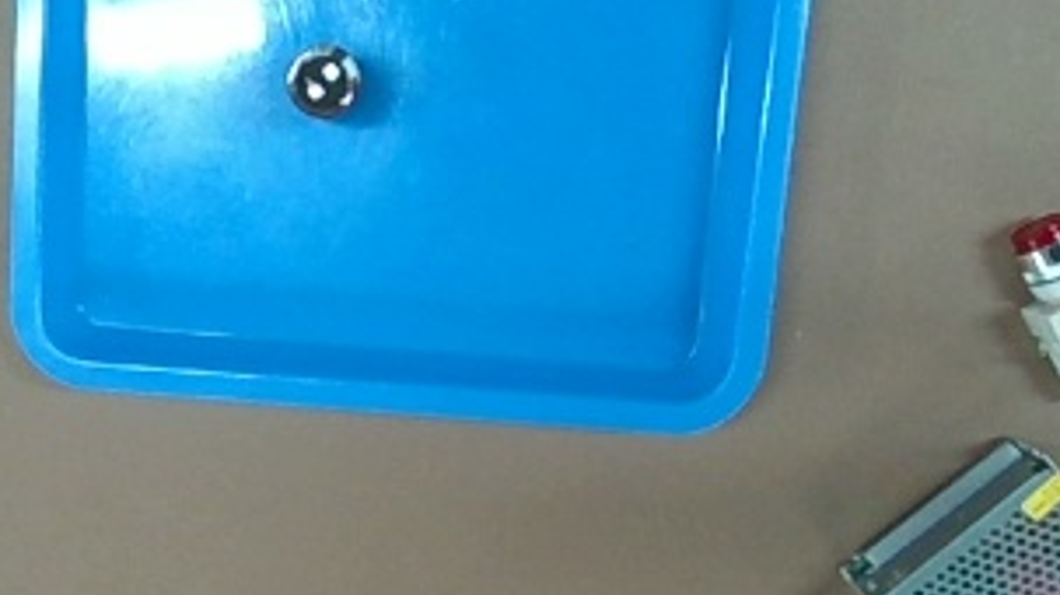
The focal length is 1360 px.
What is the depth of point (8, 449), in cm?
64.6
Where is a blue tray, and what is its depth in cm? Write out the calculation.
Pixel: (407, 351)
Opposite edges: (17, 74), (795, 122)
Size in the image = sqrt((795 - 17)**2 + (122 - 74)**2) = 779 px
Real size ~ 33.3 cm
Distance = focal length * real size / size in the image = 1360 * 33.3 / 779 = 58.1 cm
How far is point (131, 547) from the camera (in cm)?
65.2
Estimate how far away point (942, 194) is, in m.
0.60
